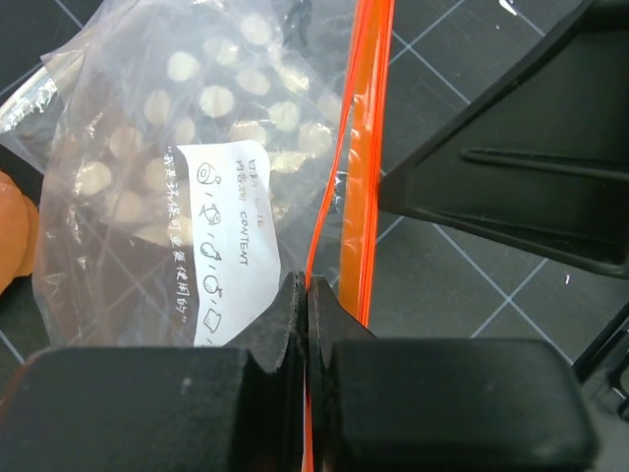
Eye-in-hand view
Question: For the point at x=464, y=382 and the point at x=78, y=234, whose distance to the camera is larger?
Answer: point at x=78, y=234

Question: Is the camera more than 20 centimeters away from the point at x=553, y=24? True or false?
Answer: true

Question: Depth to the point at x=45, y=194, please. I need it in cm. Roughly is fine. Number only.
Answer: 32

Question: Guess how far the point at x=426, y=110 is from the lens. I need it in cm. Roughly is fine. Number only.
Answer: 34

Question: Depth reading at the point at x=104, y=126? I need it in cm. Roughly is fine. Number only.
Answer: 32

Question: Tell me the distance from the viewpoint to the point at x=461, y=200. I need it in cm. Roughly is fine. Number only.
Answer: 12

